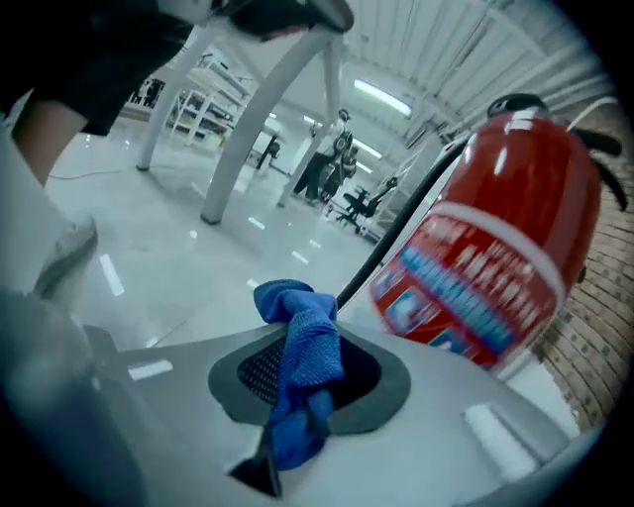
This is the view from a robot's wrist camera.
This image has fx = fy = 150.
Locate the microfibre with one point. (308, 362)
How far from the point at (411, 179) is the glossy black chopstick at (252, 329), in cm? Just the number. No glossy black chopstick in view
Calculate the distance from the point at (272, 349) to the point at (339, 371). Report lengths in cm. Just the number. 3.8
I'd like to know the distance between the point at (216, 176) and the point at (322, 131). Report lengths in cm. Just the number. 83.7
